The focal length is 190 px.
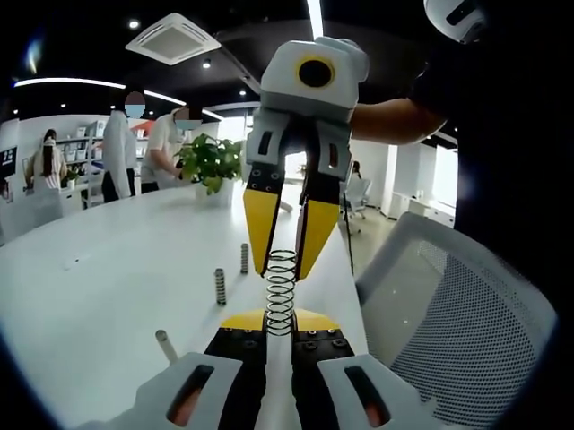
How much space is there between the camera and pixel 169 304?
22.6cm

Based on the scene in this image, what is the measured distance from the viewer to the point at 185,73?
104.70 inches

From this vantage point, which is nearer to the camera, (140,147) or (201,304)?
(201,304)

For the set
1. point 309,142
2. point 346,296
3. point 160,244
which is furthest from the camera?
point 160,244

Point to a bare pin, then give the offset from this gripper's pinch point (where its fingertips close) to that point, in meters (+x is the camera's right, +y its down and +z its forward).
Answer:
(166, 344), offset (-0.107, 0.051, 0.005)

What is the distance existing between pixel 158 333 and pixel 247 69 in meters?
4.079

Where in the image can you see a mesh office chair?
(448,305)

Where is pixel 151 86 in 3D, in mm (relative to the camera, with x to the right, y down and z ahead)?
(-3047, -3180, 2717)

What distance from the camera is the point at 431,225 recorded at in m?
0.230

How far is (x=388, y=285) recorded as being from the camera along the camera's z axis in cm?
27.5

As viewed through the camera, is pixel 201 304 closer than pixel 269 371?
No

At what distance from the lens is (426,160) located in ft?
12.416

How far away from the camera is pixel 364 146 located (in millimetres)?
4407

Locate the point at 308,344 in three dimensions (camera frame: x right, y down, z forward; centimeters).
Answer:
(1.1, 5.0, 6.6)

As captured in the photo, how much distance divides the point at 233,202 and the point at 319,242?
0.863 metres

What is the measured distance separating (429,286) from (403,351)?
0.318 feet

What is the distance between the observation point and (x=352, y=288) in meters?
0.315

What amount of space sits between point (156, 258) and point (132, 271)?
7.1 cm

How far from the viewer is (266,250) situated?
102 mm
